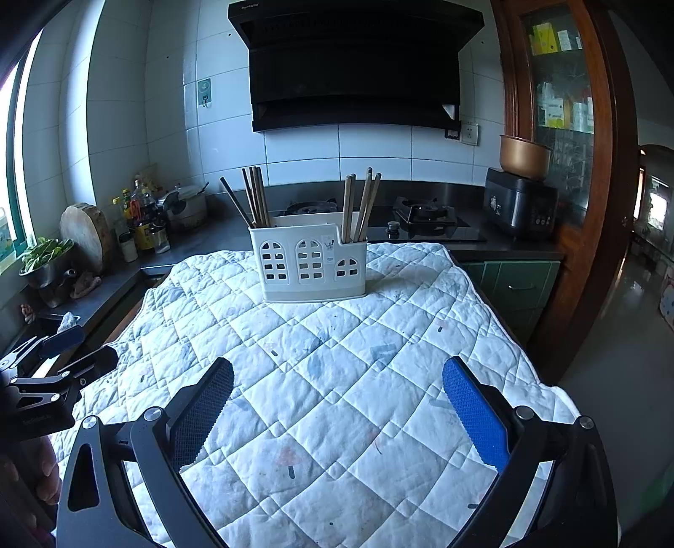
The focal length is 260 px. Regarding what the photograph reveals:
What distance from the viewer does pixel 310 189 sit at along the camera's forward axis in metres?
1.100

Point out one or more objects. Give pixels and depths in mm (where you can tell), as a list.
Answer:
- pot [185,207]: 920 mm
- wooden block [86,232]
- wooden cabinet [565,127]
- dark counter [202,236]: 910 mm
- rice cooker [520,202]: 703 mm
- gas hob [421,215]: 885 mm

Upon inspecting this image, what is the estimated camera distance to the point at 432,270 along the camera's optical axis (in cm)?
54.3

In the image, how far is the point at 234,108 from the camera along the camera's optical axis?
0.902 m

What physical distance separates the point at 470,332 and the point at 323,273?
0.865 ft

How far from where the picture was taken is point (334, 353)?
14.01 inches

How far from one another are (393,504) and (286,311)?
1.123ft

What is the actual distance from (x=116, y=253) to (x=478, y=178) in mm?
1686

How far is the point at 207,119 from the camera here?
0.914 meters

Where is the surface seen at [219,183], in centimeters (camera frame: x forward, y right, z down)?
(108.5, -55.9, -49.7)

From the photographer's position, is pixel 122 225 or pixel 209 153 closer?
pixel 122 225

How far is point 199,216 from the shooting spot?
996mm

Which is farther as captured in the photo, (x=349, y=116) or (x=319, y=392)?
(x=349, y=116)

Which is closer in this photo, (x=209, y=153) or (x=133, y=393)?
(x=133, y=393)

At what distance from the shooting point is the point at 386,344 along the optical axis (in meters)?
0.367

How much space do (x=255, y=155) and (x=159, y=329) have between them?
0.921 m

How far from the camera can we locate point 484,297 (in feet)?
1.514

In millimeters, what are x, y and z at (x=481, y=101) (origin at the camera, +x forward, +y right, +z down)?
(862, 704, -897)
